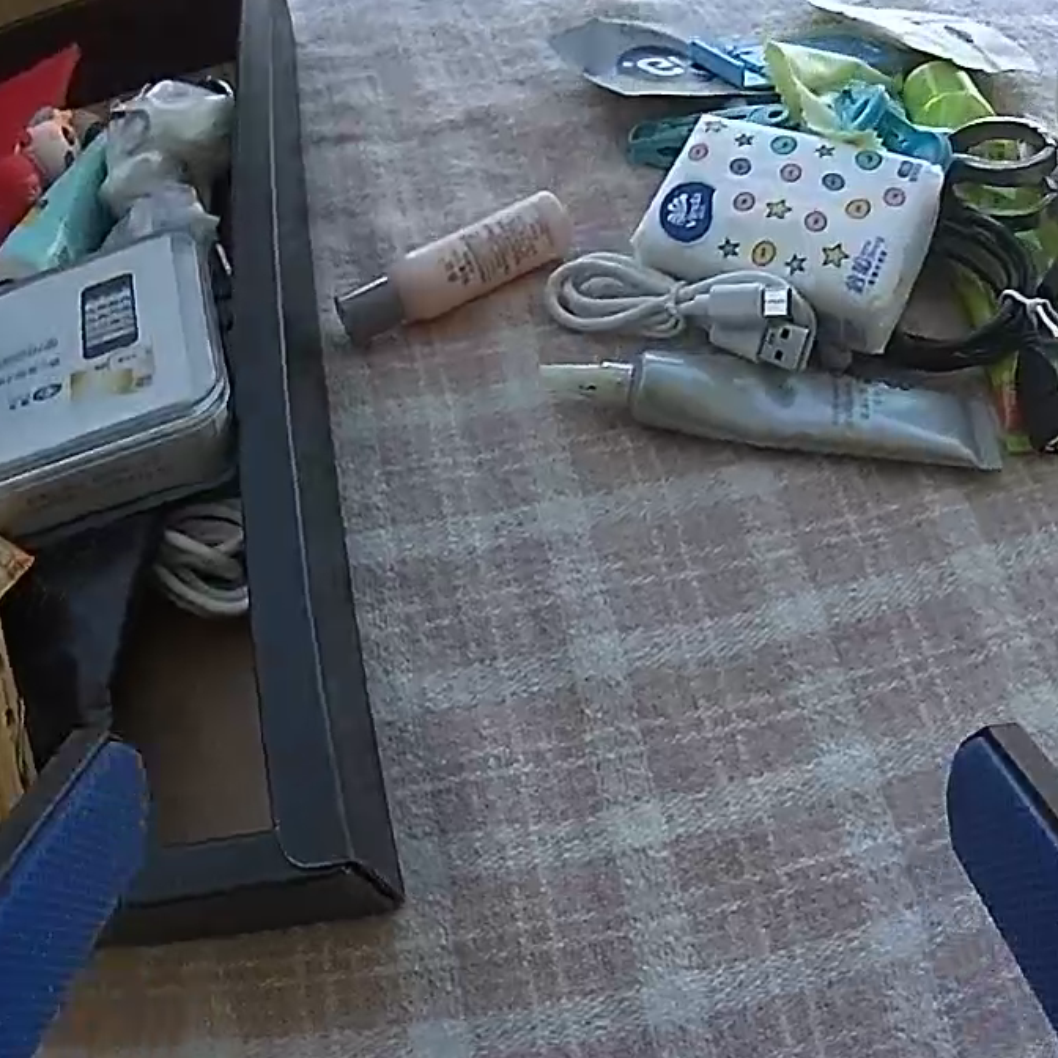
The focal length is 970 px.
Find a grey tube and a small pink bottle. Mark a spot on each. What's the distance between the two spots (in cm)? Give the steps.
Grey tube: at (817, 408), depth ≈ 24.1 cm
Small pink bottle: at (463, 266), depth ≈ 26.8 cm
Difference across the image ≈ 10.1 cm
Depth difference = 26.8 − 24.1 = 2.7 cm
Distance = √(difference across the image² + depth difference²) = √(10.1² + 2.7²) = 10.5 cm
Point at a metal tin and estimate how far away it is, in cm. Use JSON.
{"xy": [93, 377], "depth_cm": 20.0}
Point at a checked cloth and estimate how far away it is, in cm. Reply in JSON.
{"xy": [723, 644], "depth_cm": 21.6}
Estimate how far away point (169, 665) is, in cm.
21.3
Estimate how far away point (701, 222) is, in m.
0.256
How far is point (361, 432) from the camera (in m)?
0.255
